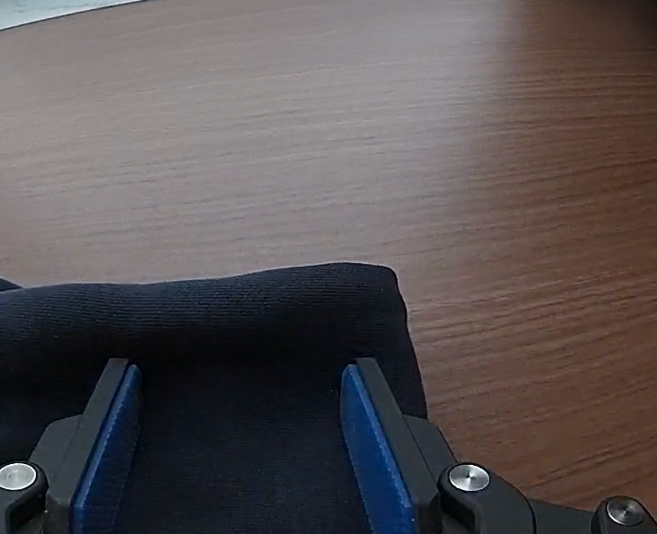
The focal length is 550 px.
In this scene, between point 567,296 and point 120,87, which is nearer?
point 567,296

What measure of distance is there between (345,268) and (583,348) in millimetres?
93

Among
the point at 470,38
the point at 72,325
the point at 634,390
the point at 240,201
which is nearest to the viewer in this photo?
the point at 72,325

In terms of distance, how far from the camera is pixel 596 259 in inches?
7.23

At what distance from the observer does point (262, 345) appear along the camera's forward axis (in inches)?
4.67

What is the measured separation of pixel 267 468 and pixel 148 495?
0.087ft

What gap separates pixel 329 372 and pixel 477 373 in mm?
59

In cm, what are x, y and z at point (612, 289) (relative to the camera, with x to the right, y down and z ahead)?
(10.1, 1.0, 17.7)

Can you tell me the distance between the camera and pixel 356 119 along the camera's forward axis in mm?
218

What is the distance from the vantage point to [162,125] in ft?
0.708

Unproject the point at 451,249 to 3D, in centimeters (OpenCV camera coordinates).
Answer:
(4.2, -0.5, 18.5)

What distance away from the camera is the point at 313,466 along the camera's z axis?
116 millimetres

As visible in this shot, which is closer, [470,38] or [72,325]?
[72,325]

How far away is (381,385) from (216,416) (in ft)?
0.122

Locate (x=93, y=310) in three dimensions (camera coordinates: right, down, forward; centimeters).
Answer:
(-4.9, 1.0, 10.8)

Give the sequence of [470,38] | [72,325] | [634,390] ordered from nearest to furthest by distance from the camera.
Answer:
[72,325]
[634,390]
[470,38]

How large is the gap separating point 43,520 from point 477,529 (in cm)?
6.2

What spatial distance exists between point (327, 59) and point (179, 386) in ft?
0.578

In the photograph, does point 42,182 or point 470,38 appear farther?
point 470,38

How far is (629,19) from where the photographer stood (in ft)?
0.901

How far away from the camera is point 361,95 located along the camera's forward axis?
227 millimetres

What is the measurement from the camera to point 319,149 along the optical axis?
20.9 centimetres

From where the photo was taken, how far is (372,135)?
0.214 m
